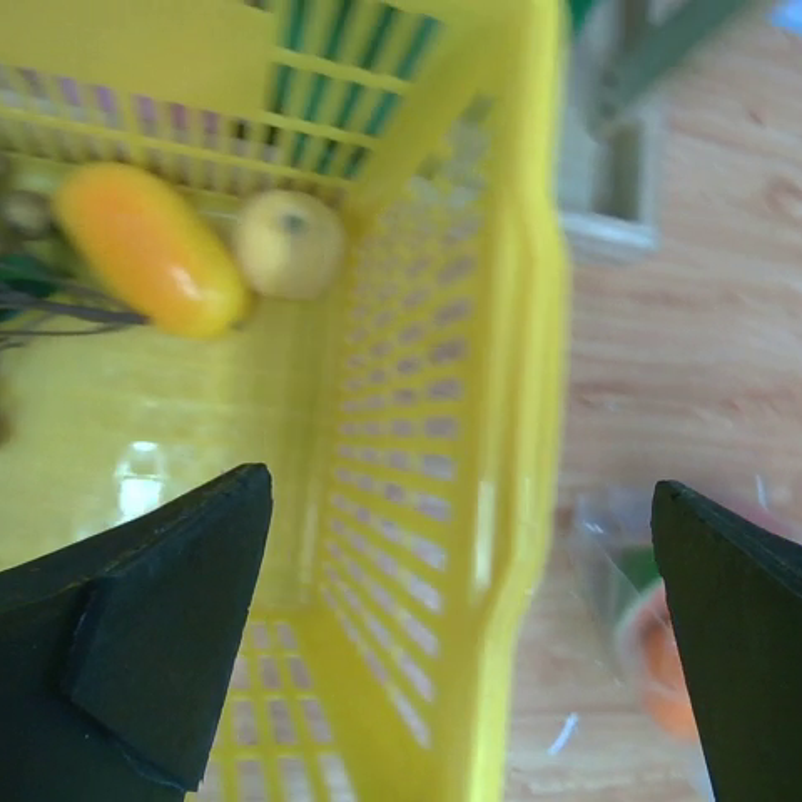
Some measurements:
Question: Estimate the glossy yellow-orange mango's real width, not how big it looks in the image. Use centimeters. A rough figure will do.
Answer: Around 6 cm across.

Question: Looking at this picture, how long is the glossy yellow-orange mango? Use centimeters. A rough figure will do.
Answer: It measures roughly 12 cm.

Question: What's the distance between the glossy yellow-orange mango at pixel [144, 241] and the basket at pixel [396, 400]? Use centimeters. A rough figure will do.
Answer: Roughly 16 cm.

